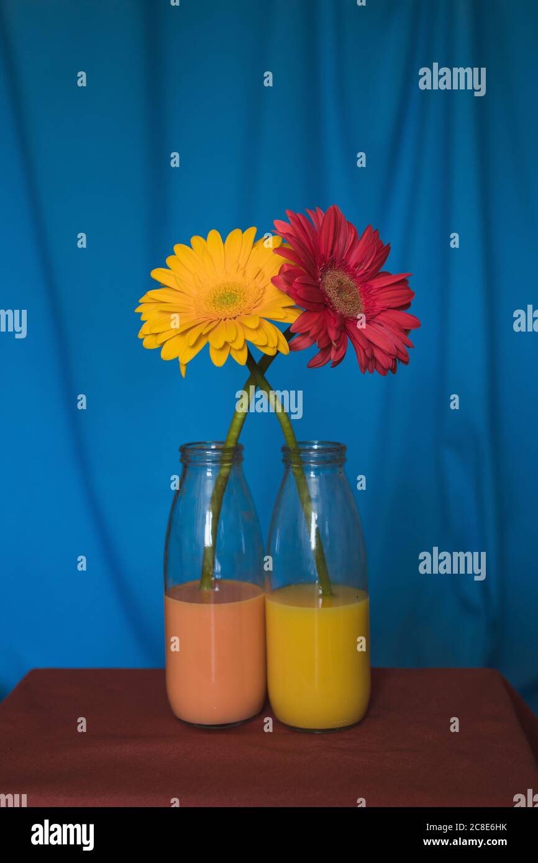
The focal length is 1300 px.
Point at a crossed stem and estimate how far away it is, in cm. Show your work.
Pixel: (296, 469)
Edges: (249, 351), (323, 594)
Size in pixels = sqrt((323 - 249)**2 + (594 - 351)**2) = 254 px
Real size ~ 15.6 cm
Distance from the camera = focal length * real size / size in pixels = 1300 * 15.6 / 254 = 79.8 cm
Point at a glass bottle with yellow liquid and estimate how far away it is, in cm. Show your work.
Pixel: (318, 596)
Edges: (315, 441), (320, 728)
Size in pixels = sqrt((320 - 315)**2 + (728 - 441)**2) = 287 px
Real size ~ 17.5 cm
Distance from the camera = focal length * real size / size in pixels = 1300 * 17.5 / 287 = 79.3 cm
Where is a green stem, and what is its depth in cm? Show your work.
Pixel: (225, 472)
Edges: (199, 586), (287, 327)
Size in pixels = sqrt((287 - 199)**2 + (586 - 327)**2) = 274 px
Real size ~ 16.8 cm
Distance from the camera = focal length * real size / size in pixels = 1300 * 16.8 / 274 = 79.7 cm
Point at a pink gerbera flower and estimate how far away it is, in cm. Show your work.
Pixel: (345, 292)
Edges: (287, 210), (393, 371)
Size in pixels = sqrt((393 - 287)**2 + (371 - 210)**2) = 193 px
Real size ~ 11.4 cm
Distance from the camera = focal length * real size / size in pixels = 1300 * 11.4 / 193 = 76.8 cm
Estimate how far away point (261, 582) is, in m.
0.814
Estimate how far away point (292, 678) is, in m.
0.786
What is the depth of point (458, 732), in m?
0.802
